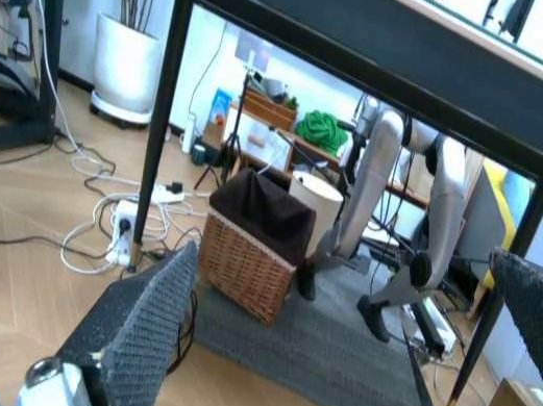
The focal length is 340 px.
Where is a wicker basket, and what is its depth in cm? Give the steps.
Position in the image: (237, 262)
Endpoints: (223, 291), (259, 241)
Size in the image = sqrt((259 - 223)^2 + (291 - 241)^2) = 62 px
Real size: about 18.3 cm
Distance from the camera = focal length * real size / size in the image = 340 * 18.3 / 62 = 100.4 cm
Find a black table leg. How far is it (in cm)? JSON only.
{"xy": [167, 95], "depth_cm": 98.8}
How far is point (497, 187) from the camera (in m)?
2.324
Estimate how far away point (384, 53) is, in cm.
29.4
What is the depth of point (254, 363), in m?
1.071
